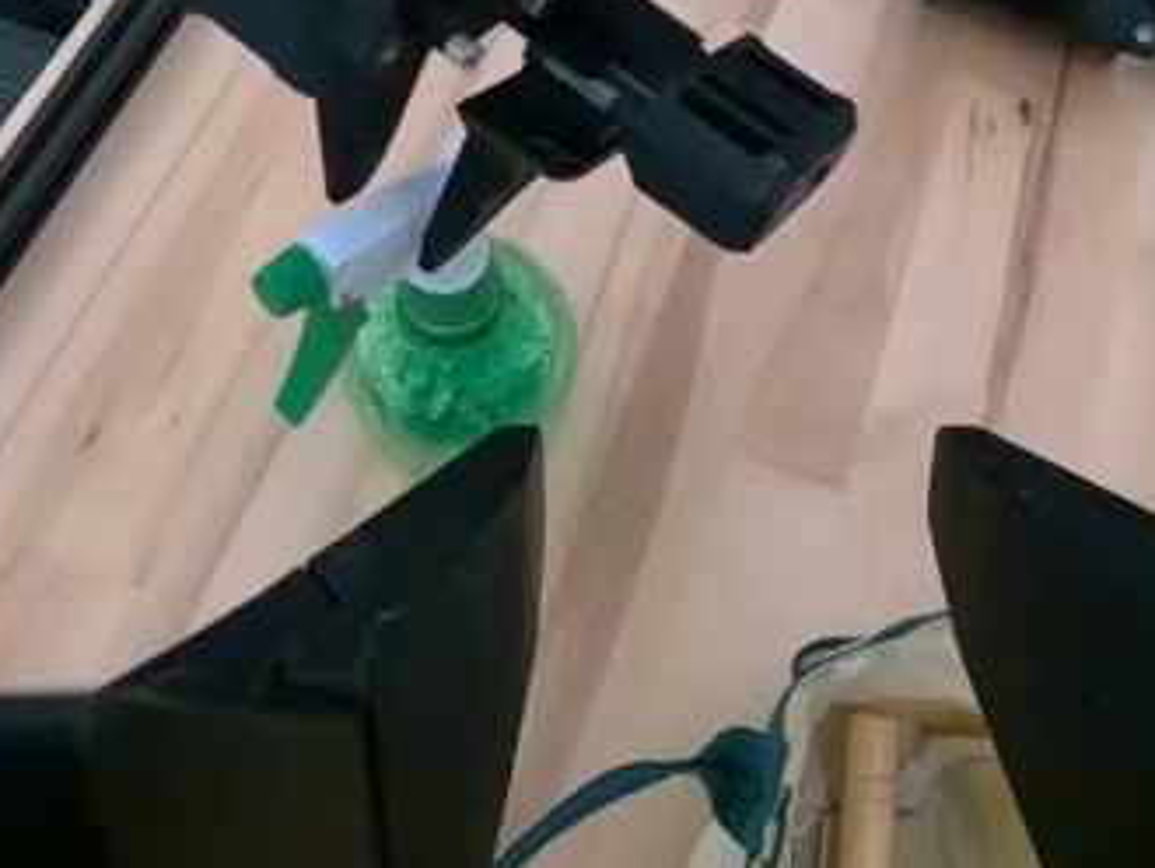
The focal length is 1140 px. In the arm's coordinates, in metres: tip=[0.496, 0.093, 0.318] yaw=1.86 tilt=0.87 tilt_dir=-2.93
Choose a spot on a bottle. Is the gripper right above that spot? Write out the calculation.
Bottle: pixel (432, 337)
Going straight down, the gripper lands at: (613, 758)
Gap right in the picture ≈ -0.057 m
Gap up in the picture ≈ 0.130 m
Picture right, in the arm's axes = (cos(yaw), sin(yaw)) = (cos(1.86), sin(1.86)) = (-0.285, 0.958)
Picture up, in the arm's axes = (-sin(yaw), cos(yaw)) = (-0.958, -0.285)
Move = gap right × picture right + gap up × picture up = -0.057 × (-0.285, 0.958) + 0.130 × (-0.958, -0.285) = (-0.108, -0.092) m
Target = tip + move = (0.496, 0.093) + (-0.108, -0.092) = (0.388, 0.001) m
Length of the move = √((-0.108)² + (-0.092)²) = 0.142 m
Lined up (within 0.02 m)? 0.142 ≥ 0.02, so no
